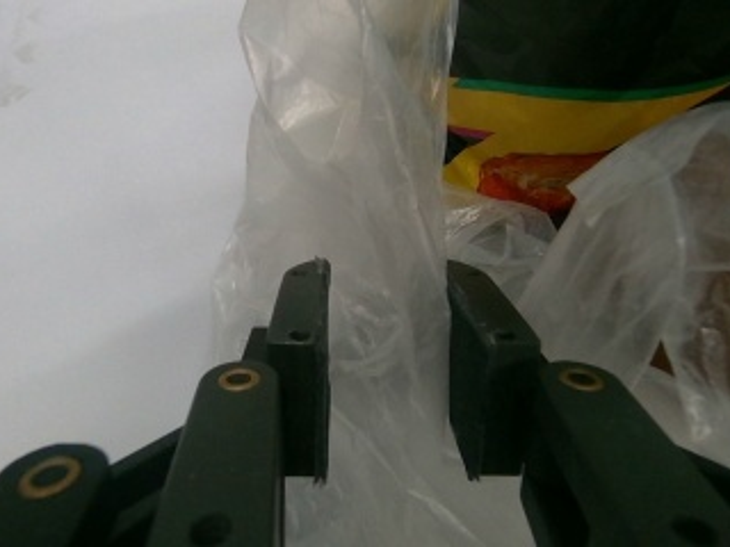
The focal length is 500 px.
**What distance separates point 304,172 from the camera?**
~4.9 inches

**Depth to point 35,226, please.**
~5.5 inches

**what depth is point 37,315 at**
~4.9 inches

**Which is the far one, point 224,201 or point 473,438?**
point 224,201

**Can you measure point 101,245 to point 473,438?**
~4.5 inches

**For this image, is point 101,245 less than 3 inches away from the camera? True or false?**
false

